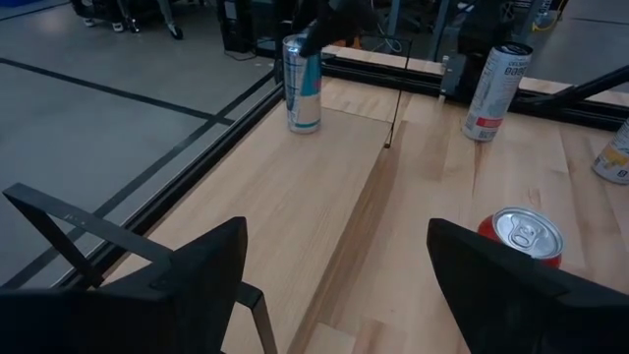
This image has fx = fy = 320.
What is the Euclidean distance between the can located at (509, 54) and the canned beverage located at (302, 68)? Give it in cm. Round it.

31 centimeters

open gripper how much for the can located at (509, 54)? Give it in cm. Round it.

6 centimeters

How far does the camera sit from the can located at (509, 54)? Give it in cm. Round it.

46 centimeters

